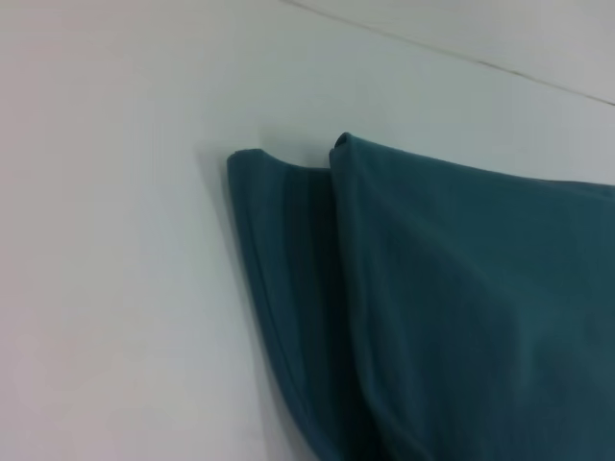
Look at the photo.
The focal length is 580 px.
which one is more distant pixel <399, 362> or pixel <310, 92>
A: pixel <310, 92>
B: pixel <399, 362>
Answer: A: pixel <310, 92>
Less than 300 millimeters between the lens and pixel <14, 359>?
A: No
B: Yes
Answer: B: Yes
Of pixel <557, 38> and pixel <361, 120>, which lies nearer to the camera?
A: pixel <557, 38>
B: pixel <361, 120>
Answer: B: pixel <361, 120>
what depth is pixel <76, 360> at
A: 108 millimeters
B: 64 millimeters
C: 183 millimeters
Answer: C: 183 millimeters
